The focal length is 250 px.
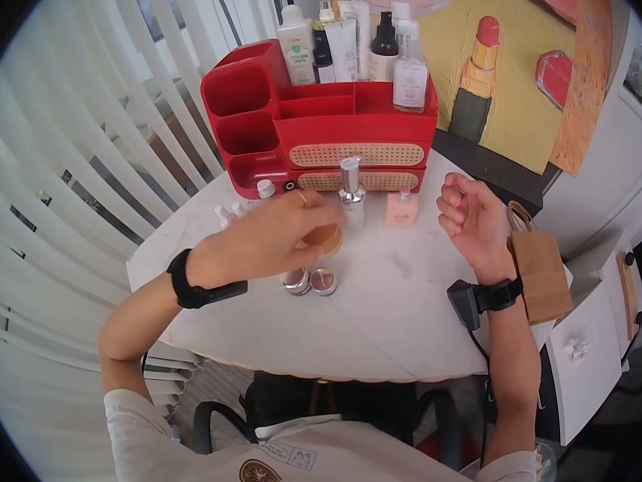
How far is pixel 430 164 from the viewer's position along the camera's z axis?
439 millimetres

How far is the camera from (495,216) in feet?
0.75

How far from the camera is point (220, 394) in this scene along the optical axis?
93.4cm

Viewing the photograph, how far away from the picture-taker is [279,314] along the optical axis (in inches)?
14.14

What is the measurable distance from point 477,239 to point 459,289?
67 mm

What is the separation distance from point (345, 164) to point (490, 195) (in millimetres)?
178

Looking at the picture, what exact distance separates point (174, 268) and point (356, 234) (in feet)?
0.91

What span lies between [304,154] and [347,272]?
0.19 metres

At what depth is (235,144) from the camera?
0.39 metres

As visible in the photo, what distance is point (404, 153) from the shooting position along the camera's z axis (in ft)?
1.06

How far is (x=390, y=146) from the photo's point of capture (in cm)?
31.6

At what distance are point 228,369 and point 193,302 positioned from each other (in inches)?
39.94

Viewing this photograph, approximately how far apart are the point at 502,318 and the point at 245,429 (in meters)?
0.70

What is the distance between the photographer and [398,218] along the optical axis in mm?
367

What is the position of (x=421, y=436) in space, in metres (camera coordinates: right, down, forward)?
(0.434, 0.878, 0.779)

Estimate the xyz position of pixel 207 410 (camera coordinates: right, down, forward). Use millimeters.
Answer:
(-276, 402, 443)

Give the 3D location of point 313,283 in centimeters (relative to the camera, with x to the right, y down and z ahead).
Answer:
(-1.0, 6.0, 34.9)

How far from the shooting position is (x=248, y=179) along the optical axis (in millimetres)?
455
